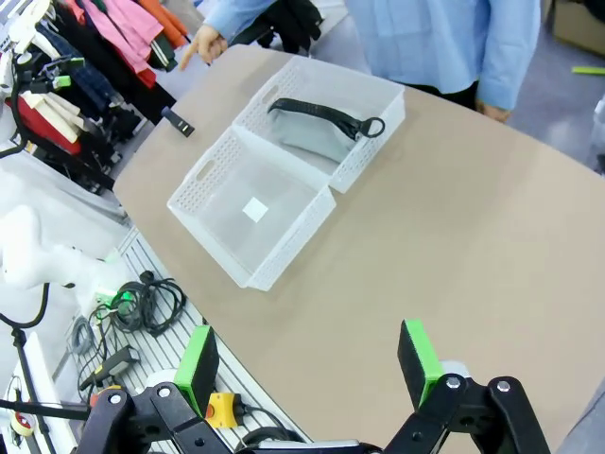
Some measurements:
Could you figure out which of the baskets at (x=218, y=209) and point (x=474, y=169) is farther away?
baskets at (x=218, y=209)
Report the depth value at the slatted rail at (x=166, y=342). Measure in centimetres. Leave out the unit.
79.8
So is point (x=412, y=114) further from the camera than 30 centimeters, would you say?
Yes.
